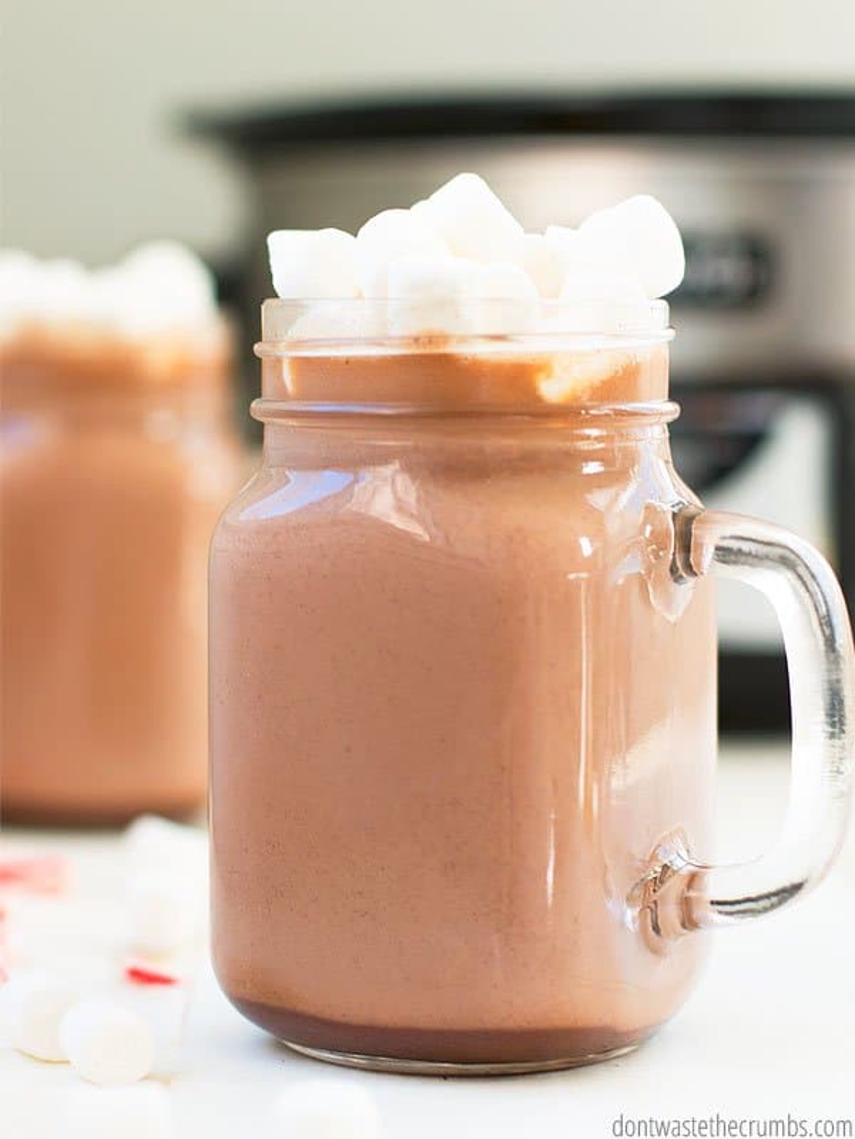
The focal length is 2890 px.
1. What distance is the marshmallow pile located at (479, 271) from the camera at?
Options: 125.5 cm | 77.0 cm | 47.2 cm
47.2 cm
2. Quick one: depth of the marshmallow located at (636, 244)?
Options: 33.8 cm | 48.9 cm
48.9 cm
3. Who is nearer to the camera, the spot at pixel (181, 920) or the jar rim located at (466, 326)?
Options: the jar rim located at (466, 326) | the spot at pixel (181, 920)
the jar rim located at (466, 326)
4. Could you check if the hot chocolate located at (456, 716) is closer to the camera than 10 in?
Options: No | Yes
No
